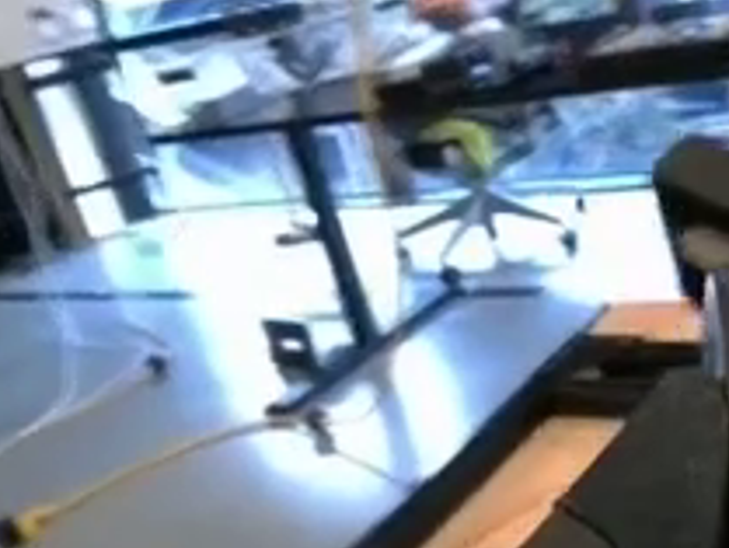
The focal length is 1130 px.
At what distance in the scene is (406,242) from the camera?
145.31 inches

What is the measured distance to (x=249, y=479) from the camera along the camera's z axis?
109.22 inches

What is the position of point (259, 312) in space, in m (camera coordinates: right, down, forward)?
(-0.320, 0.125, 3.869)

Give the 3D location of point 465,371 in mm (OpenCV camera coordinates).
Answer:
(273, 255, 2970)

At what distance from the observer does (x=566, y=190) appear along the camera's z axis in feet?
12.301

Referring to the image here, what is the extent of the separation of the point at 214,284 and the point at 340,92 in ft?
6.058

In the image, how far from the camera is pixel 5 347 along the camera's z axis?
429.5cm

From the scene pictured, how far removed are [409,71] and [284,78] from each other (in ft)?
1.483

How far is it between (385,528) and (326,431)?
2.249 meters

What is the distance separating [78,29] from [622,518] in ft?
14.434

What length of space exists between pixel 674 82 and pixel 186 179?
10.183 ft

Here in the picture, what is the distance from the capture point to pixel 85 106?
4.758 m

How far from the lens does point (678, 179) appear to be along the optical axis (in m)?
0.248

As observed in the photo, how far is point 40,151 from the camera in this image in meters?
4.706

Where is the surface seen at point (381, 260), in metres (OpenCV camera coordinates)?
(0.070, -0.044, 3.626)

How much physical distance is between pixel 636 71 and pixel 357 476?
1178 millimetres

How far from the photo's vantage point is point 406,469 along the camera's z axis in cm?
256.8

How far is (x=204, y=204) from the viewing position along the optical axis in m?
4.710
